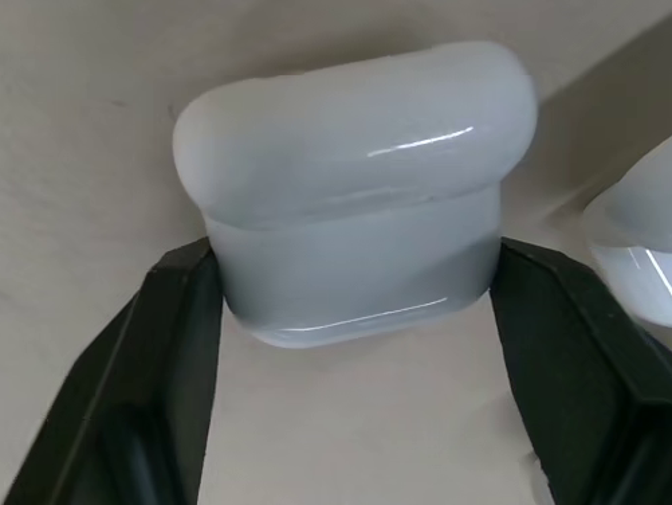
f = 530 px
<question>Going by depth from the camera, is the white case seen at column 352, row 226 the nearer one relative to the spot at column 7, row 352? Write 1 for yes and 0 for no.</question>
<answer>1</answer>
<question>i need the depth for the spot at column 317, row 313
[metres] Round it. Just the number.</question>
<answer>0.09</answer>
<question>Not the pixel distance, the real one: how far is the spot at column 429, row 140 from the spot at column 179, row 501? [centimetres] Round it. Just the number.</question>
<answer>6</answer>
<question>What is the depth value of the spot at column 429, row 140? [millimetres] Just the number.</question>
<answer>71</answer>
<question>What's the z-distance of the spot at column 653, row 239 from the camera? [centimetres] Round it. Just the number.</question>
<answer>9</answer>
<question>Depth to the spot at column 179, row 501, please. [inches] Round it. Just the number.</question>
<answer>3</answer>
